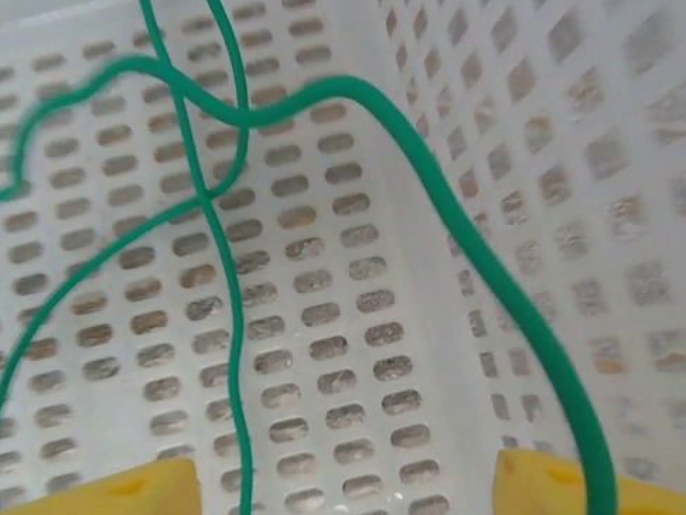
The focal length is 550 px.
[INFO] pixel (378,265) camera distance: 6.1 inches
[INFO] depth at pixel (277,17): 6.6 inches
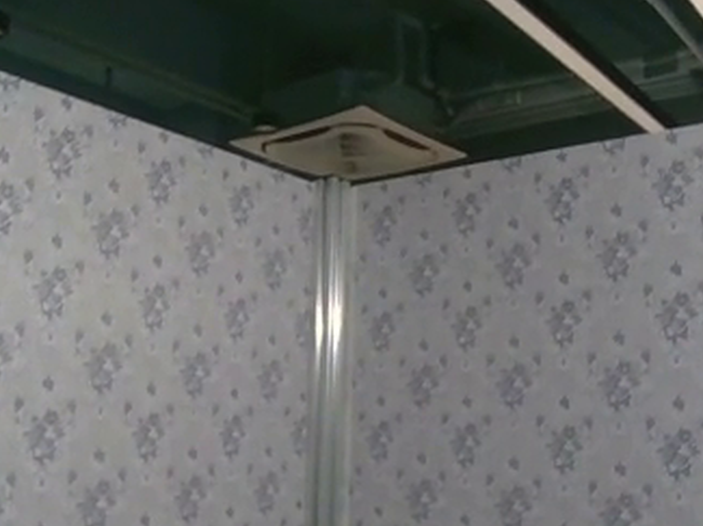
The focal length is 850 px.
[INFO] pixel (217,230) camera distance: 36.9 inches
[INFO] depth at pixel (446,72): 165.5 inches
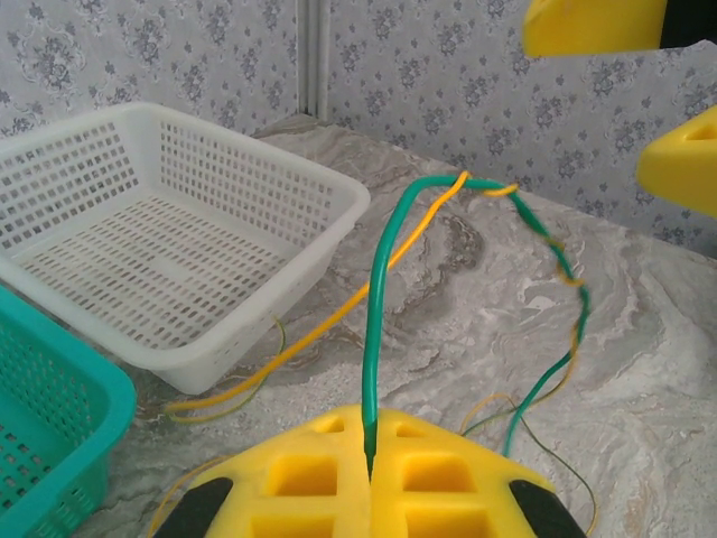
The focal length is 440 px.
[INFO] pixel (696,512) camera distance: 12.9 inches
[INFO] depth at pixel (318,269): 17.1 inches
